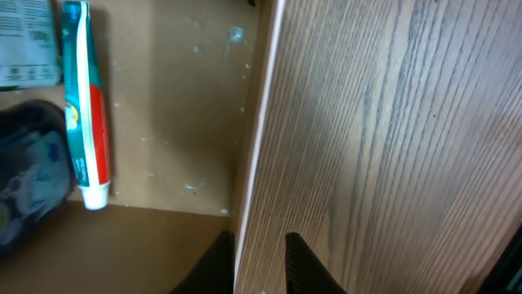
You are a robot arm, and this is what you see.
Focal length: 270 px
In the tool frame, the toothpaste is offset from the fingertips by 12.2 cm to the left, 0.9 cm up and 10.2 cm forward.
